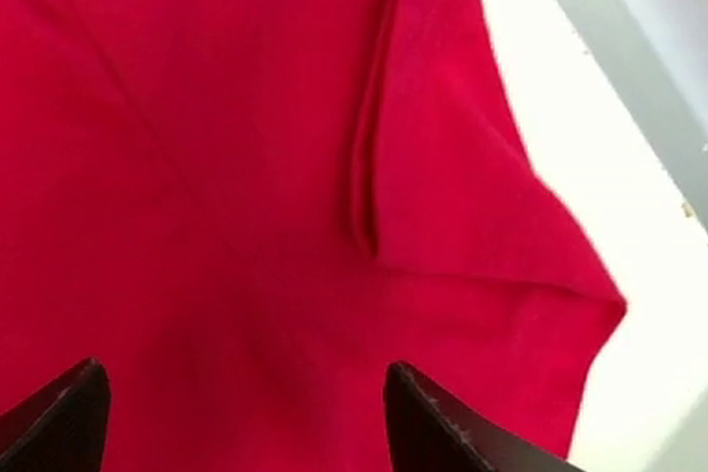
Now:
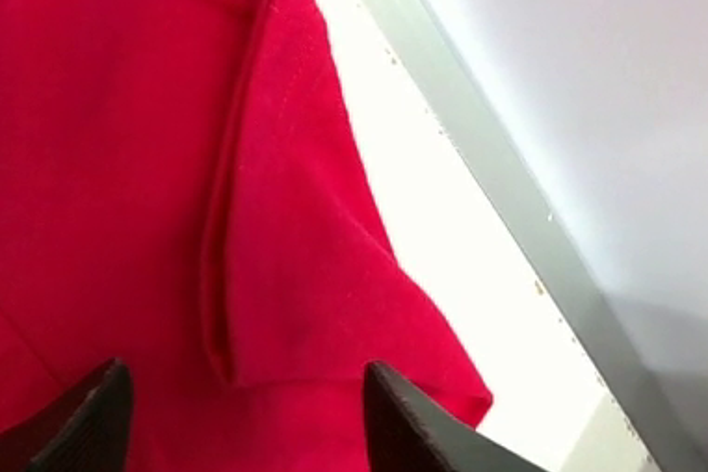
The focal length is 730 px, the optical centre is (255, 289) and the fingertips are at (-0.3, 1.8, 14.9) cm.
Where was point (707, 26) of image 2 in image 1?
out of view
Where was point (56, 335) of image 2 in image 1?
[228, 209]
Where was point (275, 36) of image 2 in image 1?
out of view
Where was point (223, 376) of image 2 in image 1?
[370, 257]
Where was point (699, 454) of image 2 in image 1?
out of view
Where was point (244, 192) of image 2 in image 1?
[391, 97]
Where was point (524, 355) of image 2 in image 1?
[667, 273]
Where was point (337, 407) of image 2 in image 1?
[475, 302]
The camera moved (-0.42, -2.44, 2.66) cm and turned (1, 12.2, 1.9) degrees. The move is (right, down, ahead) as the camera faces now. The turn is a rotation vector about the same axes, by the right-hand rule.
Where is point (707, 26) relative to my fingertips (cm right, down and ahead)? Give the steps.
In image 1: out of view, so can't triangulate
Estimated depth ~ 16.6 cm
Right of the camera = (x - centre x) * depth / focal length = (707 - 255) * 16.6 / 730 = 10.3 cm
Down from the camera = (y - centre y) * depth / focal length = (26 - 289) * 16.6 / 730 = -6.0 cm
Offset = (right, down, depth) - fingertips = (10.3, -6.0, 16.6) - (-0.3, 1.8, 14.9) = (10.6, -7.8, 1.7) cm
Is that point where the fingertips would close? no
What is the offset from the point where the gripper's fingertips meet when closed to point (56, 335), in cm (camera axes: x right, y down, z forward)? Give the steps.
In image 1: (228, 209)
Lens distortion: small
Without the rotation = (228, 209) rotated by (-1, -12.2, -1.9) degrees = (66, 223)
Disparity in y = 223 - 335 = -112 px
Pixels from centre = 223 - 289 = -66 px
Depth = (focal length * move down - pixels from centre * move ahead) / disparity = (730 * (-2.44) - (-66) * 2.66) / (-112) = (-1781.2 - (-175.56)) / (-112) = -1605.64 / (-112) = 14.3 cm
Right of the camera = (x - centre x) * depth / focal length = (56 - 255) * 14.3 / 730 = -3.9 cm
Down from the camera = (y - centre y) * depth / focal length = (335 - 289) * 14.3 / 730 = 0.9 cm
Offset = (right, down, depth) - fingertips = (-3.9, 0.9, 14.3) - (-0.3, 1.8, 14.9) = (-3.6, -0.9, -0.6) cm
Is that point where the fingertips would close? maybe
